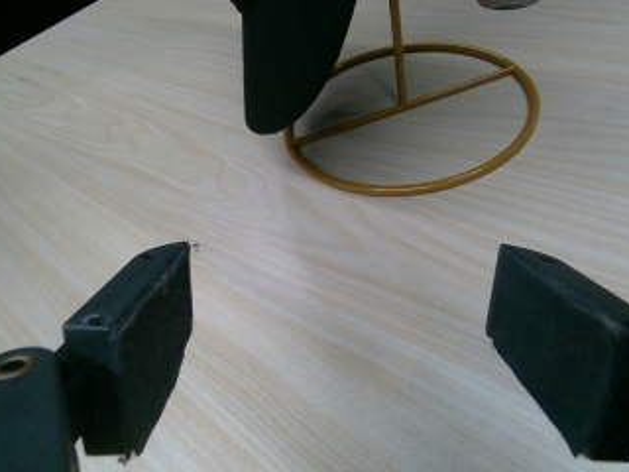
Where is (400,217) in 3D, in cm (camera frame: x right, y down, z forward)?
(4.4, -1.0, 22.5)

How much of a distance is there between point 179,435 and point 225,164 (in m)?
0.17

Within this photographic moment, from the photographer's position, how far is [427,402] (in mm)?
164

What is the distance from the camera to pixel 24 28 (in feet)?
1.94

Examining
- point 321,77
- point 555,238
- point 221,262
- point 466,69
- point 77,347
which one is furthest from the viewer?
point 466,69

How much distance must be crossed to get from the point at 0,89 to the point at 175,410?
18.56 inches

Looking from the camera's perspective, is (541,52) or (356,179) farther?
(541,52)

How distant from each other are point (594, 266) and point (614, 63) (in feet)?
0.52

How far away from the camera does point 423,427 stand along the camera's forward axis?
15.8 cm

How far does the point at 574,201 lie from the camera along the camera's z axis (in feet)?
0.69

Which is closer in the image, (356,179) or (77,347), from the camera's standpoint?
(77,347)

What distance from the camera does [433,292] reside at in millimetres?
193

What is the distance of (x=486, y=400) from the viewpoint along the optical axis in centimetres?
16.0

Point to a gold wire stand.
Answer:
[413, 118]

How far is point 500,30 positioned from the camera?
1.054ft

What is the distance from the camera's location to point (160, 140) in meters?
0.32

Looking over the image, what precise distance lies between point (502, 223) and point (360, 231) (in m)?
0.07

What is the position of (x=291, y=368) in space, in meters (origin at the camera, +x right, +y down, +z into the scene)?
(-0.010, 0.057, 0.183)
